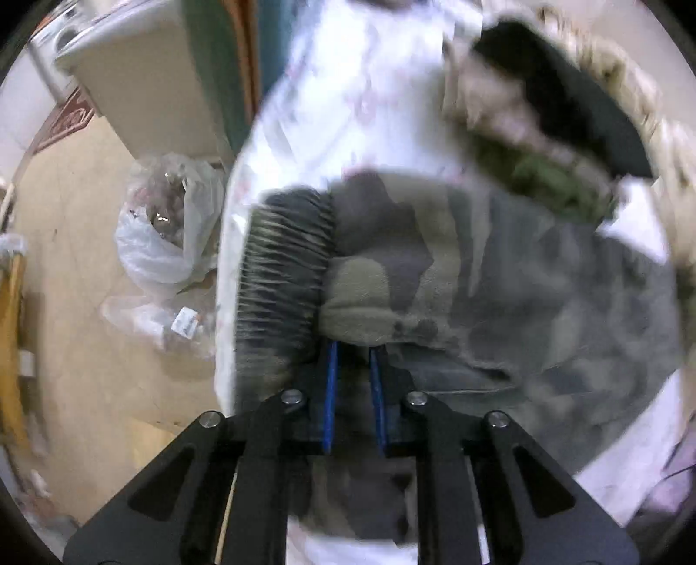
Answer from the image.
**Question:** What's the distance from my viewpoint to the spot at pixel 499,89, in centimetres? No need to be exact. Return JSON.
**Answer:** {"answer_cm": 16}

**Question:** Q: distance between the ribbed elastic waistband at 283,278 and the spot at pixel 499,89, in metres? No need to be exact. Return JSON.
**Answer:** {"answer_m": 0.24}

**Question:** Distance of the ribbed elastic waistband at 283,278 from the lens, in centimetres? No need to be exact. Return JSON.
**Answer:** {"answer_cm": 12}

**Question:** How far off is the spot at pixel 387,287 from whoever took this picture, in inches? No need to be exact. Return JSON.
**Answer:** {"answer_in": 5}

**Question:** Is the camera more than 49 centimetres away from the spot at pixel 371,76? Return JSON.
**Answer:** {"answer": false}

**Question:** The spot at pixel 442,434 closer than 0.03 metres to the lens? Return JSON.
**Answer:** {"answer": false}

